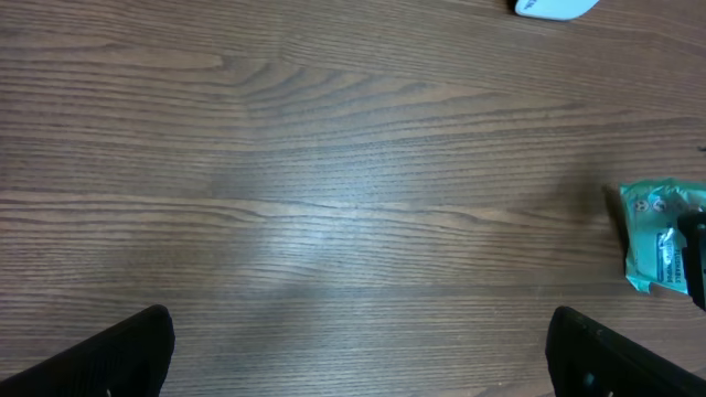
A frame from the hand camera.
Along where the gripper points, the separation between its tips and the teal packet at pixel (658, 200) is 21.4 cm.
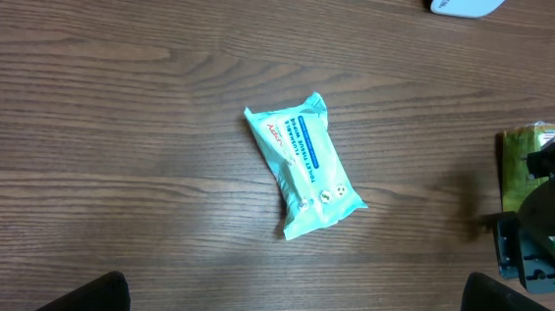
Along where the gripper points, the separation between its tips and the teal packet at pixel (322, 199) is 17.8 cm.
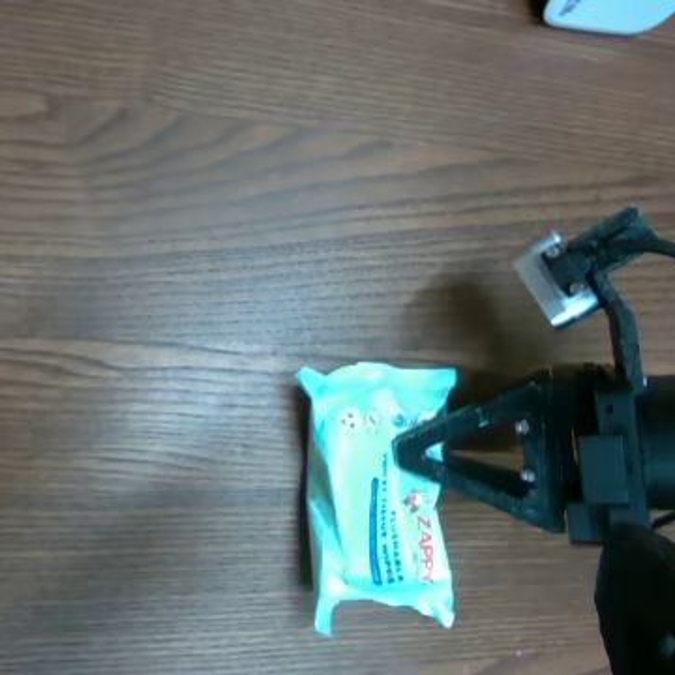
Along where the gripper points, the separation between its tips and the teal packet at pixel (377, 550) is 14.1 cm.
